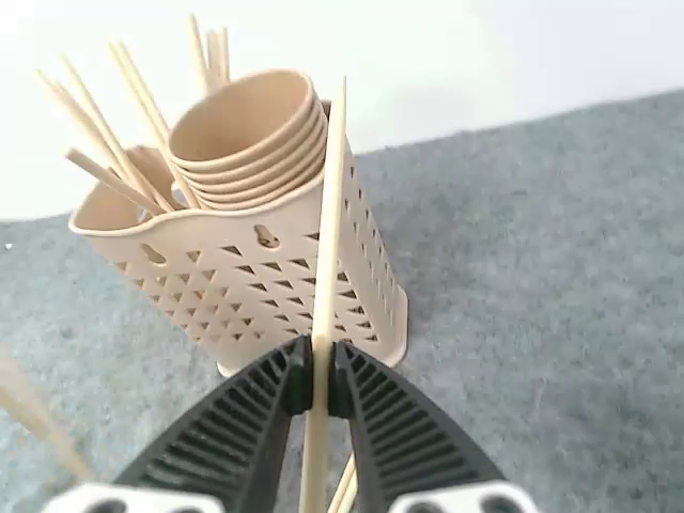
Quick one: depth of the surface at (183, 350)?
Around 382 mm.
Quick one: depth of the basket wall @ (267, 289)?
Around 283 mm.
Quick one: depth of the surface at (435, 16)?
Around 399 mm.
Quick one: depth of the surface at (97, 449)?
Around 346 mm.
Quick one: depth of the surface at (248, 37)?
Around 424 mm.
